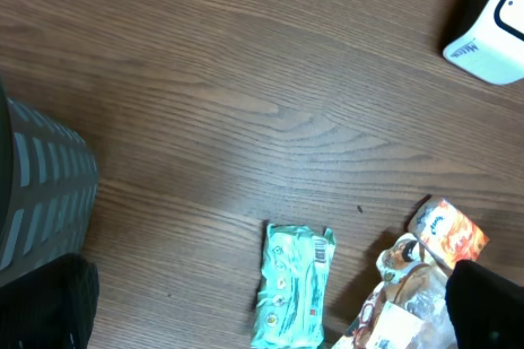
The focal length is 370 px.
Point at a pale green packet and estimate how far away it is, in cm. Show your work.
Location: (297, 249)
Endpoints: (261, 284), (324, 292)
Span in the image = sqrt((324 - 261)^2 + (292 - 284)^2) = 64 px
Actual span ≈ 6.3 cm
Distance from the camera = focal length * actual span / span in the image = 370 * 6.3 / 64 = 36.4 cm
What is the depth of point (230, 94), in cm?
38.9
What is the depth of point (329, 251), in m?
0.373
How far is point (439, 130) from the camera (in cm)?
42.4
